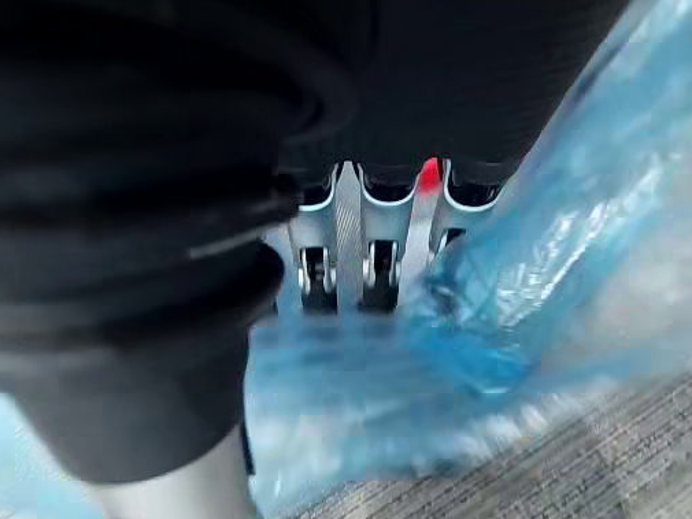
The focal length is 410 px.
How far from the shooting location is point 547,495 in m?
0.27

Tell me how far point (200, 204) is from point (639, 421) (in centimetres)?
35.2

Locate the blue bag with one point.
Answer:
[587,255]

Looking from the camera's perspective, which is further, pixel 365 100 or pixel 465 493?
pixel 465 493

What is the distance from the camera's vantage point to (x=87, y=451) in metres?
0.06

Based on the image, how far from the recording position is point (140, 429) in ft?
0.19

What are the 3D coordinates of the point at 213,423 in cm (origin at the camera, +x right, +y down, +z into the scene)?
(-2.2, 2.7, 6.5)

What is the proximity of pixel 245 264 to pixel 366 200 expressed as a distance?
65mm

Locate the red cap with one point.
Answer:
(428, 175)

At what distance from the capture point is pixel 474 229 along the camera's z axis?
127mm

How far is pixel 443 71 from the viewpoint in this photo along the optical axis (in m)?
0.07

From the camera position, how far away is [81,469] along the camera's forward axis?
0.201 feet

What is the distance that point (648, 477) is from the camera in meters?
0.27

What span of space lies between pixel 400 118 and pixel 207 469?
0.07 meters

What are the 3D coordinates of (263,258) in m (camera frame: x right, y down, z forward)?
(-0.013, 0.000, 0.065)

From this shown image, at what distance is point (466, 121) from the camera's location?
0.241 feet

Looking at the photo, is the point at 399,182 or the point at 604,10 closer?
the point at 604,10

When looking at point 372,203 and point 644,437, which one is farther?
point 644,437
